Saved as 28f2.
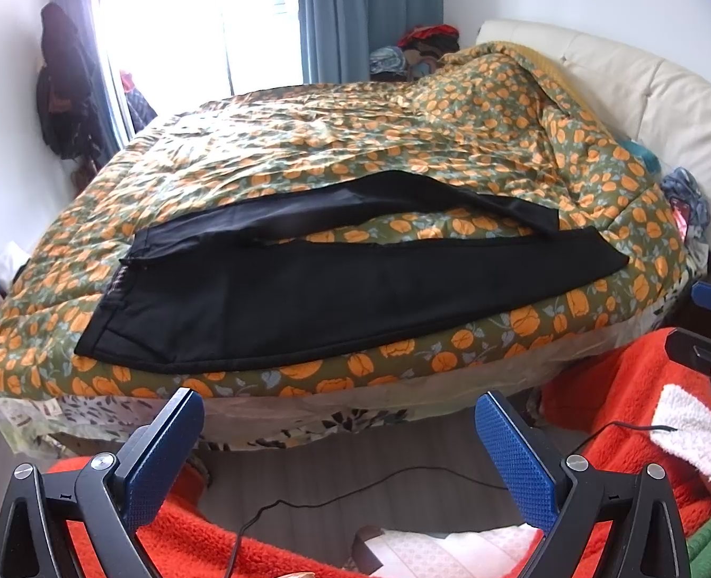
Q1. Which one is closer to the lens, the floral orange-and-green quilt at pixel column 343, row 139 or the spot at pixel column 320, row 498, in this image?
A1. the spot at pixel column 320, row 498

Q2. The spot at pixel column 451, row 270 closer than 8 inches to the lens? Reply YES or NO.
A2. NO

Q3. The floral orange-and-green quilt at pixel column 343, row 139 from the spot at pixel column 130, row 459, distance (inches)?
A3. around 40.2 inches

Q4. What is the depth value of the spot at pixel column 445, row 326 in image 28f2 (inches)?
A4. around 15.8 inches

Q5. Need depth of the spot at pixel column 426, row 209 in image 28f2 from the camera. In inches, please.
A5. around 23.8 inches

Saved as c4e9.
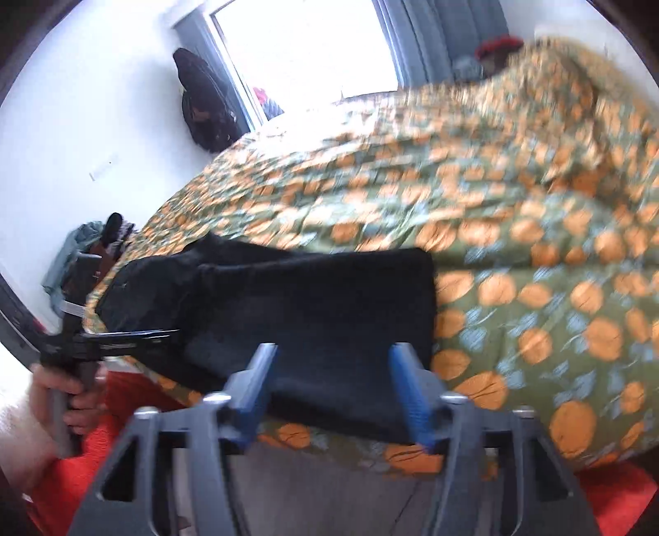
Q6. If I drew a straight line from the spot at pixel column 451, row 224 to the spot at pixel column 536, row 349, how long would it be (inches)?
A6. around 7.3 inches

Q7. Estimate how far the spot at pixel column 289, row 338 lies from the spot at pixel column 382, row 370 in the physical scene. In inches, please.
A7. around 3.2 inches

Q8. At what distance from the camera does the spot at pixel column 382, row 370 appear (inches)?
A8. around 6.6 inches

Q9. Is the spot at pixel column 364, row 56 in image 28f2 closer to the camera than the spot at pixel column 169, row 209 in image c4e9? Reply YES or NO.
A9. NO

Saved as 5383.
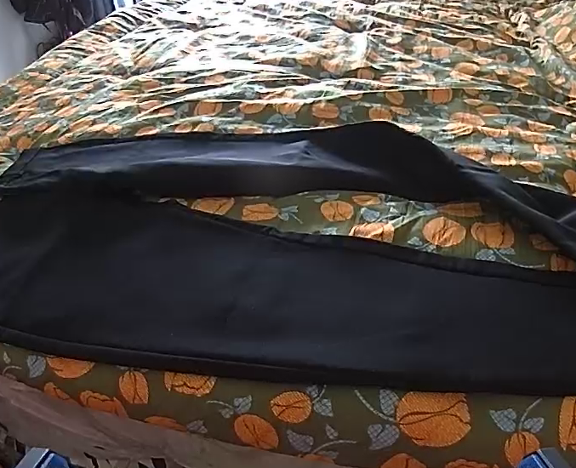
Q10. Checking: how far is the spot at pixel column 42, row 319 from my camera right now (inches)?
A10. around 17.3 inches

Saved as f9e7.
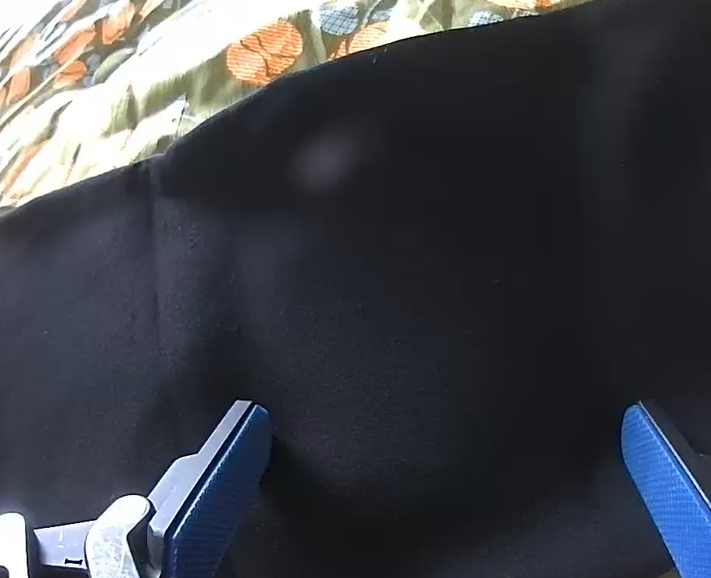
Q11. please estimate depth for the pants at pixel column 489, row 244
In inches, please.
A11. around 4.9 inches

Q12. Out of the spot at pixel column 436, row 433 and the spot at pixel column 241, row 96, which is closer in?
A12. the spot at pixel column 436, row 433

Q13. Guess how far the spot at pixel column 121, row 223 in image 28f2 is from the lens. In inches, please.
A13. around 23.7 inches

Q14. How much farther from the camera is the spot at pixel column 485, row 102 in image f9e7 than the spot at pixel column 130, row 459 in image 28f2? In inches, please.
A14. 2.9 inches

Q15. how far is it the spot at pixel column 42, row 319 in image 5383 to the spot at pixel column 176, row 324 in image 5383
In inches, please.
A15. around 5.4 inches

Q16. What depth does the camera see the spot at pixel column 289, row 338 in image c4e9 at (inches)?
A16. around 8.1 inches

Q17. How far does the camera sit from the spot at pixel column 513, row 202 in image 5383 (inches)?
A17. around 20.2 inches

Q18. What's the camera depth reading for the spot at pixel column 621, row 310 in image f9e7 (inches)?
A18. around 4.2 inches

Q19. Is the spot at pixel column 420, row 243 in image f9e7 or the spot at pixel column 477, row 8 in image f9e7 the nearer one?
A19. the spot at pixel column 420, row 243 in image f9e7

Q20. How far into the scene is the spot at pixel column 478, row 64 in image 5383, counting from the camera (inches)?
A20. around 38.3 inches

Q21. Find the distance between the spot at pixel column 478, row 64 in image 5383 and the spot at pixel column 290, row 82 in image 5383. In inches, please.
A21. around 15.6 inches

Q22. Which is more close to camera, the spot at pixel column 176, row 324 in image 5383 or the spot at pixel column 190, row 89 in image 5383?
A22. the spot at pixel column 176, row 324 in image 5383

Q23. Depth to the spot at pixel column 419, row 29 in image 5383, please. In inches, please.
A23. around 45.7 inches

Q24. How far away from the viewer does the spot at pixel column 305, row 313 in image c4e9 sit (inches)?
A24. around 8.6 inches

